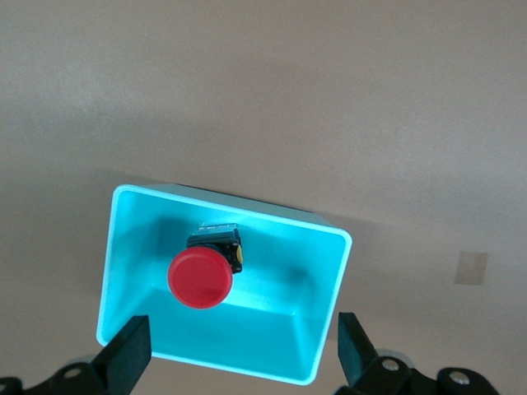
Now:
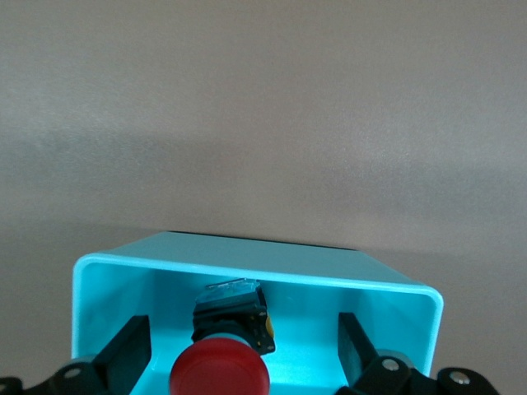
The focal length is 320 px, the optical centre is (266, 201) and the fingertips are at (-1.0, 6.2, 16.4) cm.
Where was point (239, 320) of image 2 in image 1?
[219, 246]
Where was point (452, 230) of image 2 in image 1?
[386, 206]
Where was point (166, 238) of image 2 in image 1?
[174, 186]
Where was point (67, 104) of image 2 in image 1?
[109, 82]
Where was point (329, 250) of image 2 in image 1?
[291, 209]
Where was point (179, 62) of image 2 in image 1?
[195, 58]
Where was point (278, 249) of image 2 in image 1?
[255, 202]
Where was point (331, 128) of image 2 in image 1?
[303, 119]
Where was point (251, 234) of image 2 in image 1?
[236, 192]
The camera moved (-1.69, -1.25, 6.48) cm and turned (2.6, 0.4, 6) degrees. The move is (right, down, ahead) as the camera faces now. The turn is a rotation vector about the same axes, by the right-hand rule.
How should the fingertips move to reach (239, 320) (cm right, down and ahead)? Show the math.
In image 1: (219, 246)
Lens distortion: small
With the camera's turn undone = (219, 246) rotated by (-2.6, -0.4, -6) degrees = (222, 266)
Disparity in y = 266 − 320 = -54 px
Pixels from centre = 266 − 201 = 65 px
Depth = (focal length × move down − pixels from centre × move ahead) / disparity = (320 × (-1.25) − 65 × 6.48) / (-54) = (-400 − 421.2) / (-54) = -821.2 / (-54) = 15.2 cm
Right of the camera = (x − centre x) × depth / focal length = (239 − 266) × 15.2 / 320 = -1.3 cm
Down from the camera = (y − centre y) × depth / focal length = (320 − 201) × 15.2 / 320 = 5.7 cm
Offset = (right, down, depth) − fingertips = (-1.3, 5.7, 15.2) − (-1.0, 6.2, 16.4) = (-0.3, -0.5, -1.2) cm
Between the fingers? yes
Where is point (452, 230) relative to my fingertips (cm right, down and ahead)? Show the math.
In image 1: (386, 206)
Lens distortion: small
With the camera's turn undone = (386, 206) rotated by (-2.6, -0.4, -6) degrees = (384, 208)
Disparity in x = 384 − 452 = -68 px
Pixels from centre = 384 − 266 = 118 px
Depth = (focal length × move right − pixels from centre × move ahead) / disparity = (320 × (-1.69) − 118 × 6.48) / (-68) = (-540.8 − 764.64) / (-68) = -1305.44 / (-68) = 19.2 cm
Right of the camera ≈ 11.3 cm
Down from the camera ≈ 1.8 cm
Offset = (right, down, depth) − fingertips = (11.3, 1.8, 19.2) − (-1.0, 6.2, 16.4) = (12.3, -4.4, 2.8) cm
Between the fingers? no
